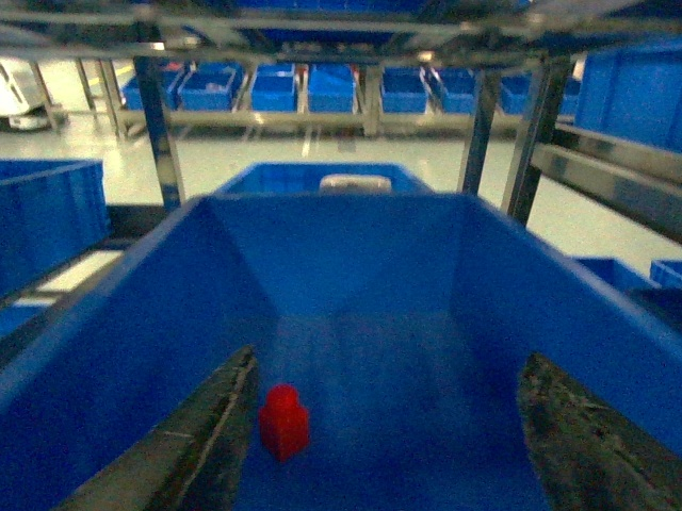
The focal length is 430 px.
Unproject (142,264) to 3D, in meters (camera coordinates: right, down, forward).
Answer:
(-0.162, 0.001, 0.333)

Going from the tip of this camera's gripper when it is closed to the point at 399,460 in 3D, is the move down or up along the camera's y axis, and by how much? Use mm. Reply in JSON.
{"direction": "down", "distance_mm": 149}

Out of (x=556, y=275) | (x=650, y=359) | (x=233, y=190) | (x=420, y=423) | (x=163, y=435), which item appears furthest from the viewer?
(x=233, y=190)

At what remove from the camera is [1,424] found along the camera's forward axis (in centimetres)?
18.4

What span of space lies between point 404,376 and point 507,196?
24.08 inches

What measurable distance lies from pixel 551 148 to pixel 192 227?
0.681 meters

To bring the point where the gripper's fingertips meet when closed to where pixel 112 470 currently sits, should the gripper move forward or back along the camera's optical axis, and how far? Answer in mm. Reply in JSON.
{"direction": "back", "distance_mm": 38}

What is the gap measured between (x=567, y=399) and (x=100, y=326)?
0.890 ft

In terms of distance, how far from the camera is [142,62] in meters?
0.786

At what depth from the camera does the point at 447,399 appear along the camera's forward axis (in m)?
0.437

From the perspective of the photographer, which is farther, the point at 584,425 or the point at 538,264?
the point at 538,264

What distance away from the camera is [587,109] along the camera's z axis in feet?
3.009

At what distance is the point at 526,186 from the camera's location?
0.895 metres

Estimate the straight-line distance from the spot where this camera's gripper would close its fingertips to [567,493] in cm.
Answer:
4.4

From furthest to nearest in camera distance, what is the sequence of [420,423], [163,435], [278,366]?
[278,366], [420,423], [163,435]

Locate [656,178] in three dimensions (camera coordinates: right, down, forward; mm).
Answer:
(432, -120, 593)

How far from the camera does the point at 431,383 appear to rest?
461mm

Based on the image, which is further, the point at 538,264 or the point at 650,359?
the point at 538,264

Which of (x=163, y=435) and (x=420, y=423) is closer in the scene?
(x=163, y=435)

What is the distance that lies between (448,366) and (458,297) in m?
0.105

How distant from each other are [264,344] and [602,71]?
87.1 cm

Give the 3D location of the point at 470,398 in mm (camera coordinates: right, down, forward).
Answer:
(126, 140, 439)

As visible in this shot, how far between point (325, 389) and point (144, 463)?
0.399 m

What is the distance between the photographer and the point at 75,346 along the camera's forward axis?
0.783ft

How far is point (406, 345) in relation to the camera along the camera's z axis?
524 millimetres

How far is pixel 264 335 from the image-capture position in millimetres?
533

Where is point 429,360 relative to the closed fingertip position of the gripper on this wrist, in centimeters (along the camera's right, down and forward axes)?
(8.6, 9.0, 39.7)
